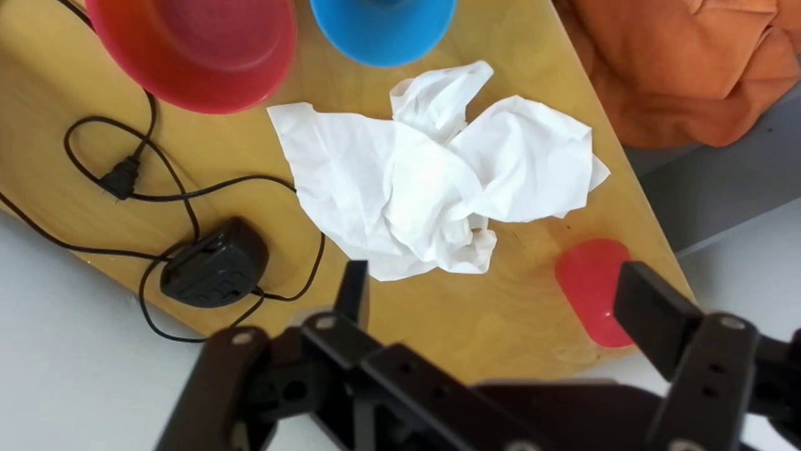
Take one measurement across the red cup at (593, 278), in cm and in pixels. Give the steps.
True size ≈ 9.8 cm
Endpoints: (592, 240), (595, 342)
Size in the image = √((595 − 592)² + (342 − 240)²) = 102 px
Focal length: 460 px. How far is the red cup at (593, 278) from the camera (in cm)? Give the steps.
Distance from the camera = focal length × true size / size in the image = 460 × 9.8 / 102 = 44.2 cm
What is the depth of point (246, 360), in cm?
9.9
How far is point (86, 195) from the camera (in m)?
0.409
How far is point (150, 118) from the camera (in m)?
0.366
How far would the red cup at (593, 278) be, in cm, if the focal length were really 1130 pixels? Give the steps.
Distance from the camera = focal length × true size / size in the image = 1130 × 9.8 / 102 = 108.6 cm
